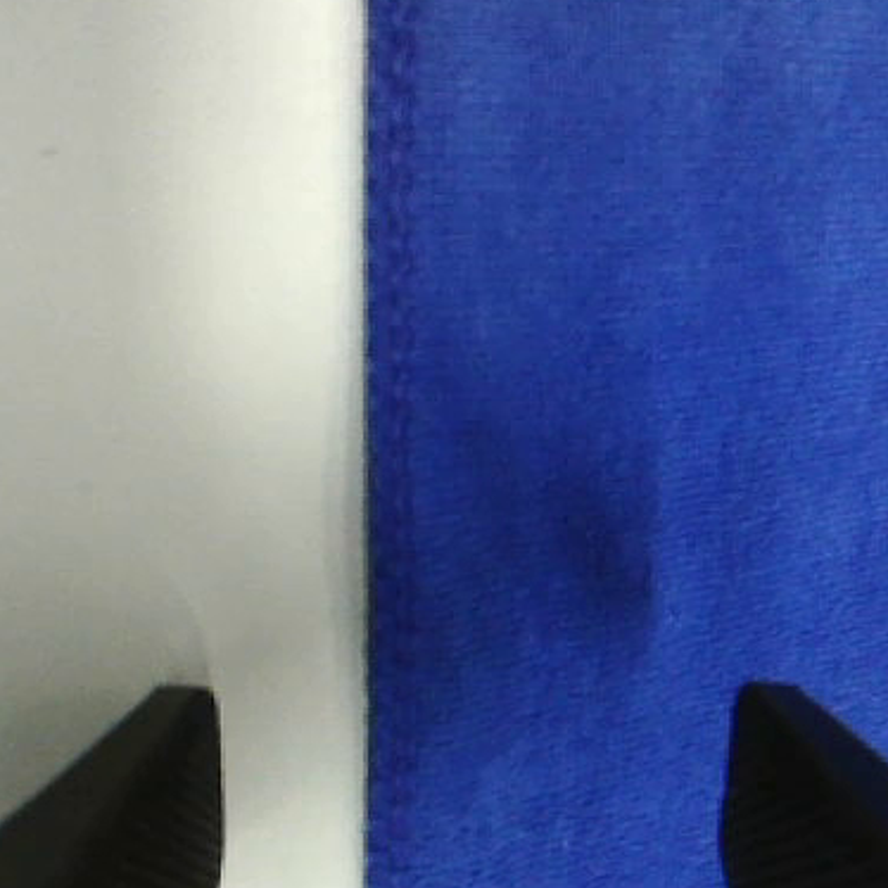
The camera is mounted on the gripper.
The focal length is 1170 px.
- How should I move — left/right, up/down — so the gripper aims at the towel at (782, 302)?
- It needs 41 millimeters right and 39 millimeters up.
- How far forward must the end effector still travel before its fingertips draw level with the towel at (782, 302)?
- I'd say 45 millimeters.
